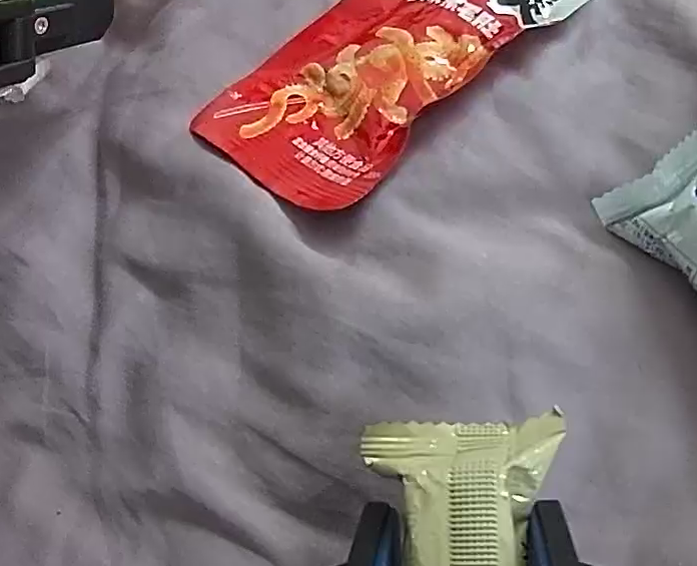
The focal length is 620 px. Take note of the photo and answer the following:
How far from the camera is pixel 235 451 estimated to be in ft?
0.426

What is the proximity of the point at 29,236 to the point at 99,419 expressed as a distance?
6.1 cm

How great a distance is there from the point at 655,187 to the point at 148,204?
0.431 feet

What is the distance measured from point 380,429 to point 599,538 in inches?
2.20

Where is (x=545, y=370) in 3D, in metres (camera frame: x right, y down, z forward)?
(0.043, 0.019, 0.131)

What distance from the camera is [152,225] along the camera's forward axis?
156mm

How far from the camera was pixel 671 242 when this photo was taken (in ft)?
0.442

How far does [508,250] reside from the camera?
14.0 centimetres

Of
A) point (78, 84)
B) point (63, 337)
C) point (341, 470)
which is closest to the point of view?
point (341, 470)

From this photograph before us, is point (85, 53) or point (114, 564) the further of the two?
point (85, 53)

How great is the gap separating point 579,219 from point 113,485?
0.130m

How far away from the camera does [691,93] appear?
0.155m

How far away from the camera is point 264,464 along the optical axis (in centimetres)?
12.8

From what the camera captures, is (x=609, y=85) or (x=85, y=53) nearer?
(x=609, y=85)

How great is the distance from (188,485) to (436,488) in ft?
0.202

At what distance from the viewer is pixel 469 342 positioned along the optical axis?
13.2cm

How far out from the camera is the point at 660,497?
118mm

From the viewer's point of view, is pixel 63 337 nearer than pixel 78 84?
Yes

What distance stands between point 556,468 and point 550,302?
0.038 metres

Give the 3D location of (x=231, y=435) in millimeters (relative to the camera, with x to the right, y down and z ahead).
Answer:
(-26, 33, 131)

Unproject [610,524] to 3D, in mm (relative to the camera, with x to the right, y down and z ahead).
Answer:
(56, 52, 117)

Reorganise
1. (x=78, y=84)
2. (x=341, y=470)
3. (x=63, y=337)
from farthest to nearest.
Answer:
1. (x=78, y=84)
2. (x=63, y=337)
3. (x=341, y=470)

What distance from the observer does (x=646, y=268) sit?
13.9cm
